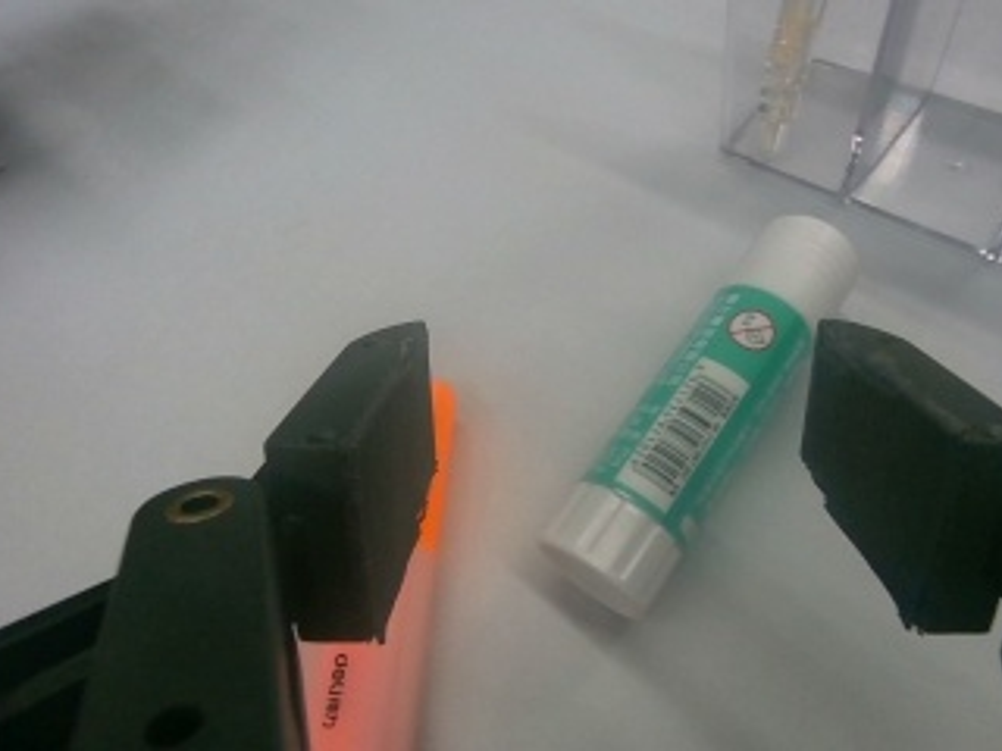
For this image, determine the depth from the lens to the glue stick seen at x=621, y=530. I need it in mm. 123
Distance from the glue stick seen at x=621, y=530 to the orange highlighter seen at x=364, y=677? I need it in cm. 5
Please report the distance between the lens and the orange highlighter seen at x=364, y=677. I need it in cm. 12
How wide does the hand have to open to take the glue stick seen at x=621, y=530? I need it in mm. 22
